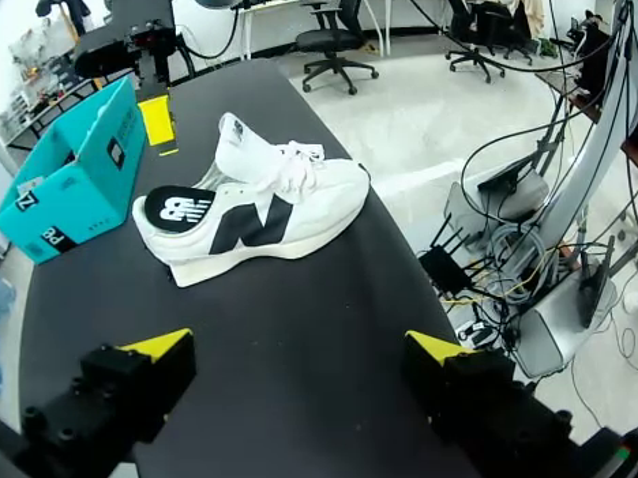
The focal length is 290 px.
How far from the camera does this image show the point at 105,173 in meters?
0.383

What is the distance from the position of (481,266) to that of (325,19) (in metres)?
2.407

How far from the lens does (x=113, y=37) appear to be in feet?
0.539

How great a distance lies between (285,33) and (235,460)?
3.601m

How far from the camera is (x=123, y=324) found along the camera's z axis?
31.5 cm

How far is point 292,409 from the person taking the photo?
9.86 inches

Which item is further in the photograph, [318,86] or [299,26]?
[299,26]

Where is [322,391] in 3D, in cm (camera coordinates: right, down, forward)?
(0.6, 15.2, 25.9)

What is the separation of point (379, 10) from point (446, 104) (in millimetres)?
1750

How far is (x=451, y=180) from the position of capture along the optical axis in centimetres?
143.7

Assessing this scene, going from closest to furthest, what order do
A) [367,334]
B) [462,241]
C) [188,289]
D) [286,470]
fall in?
[286,470], [367,334], [188,289], [462,241]

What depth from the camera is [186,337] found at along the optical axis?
9.1 centimetres

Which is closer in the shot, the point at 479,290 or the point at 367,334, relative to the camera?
the point at 367,334

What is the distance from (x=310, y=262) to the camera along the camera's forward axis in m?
0.348

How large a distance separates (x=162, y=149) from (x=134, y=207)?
9.0 centimetres

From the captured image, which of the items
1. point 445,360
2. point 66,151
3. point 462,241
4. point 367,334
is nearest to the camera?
point 445,360

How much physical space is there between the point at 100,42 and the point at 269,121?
0.402 m

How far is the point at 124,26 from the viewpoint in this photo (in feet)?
0.542

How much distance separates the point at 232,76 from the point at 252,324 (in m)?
0.758

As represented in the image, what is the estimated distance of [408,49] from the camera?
2.643 meters

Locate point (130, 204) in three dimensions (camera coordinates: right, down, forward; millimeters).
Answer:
(-352, -64, 452)

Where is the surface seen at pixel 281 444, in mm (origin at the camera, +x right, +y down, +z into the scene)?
(-32, 203, 229)
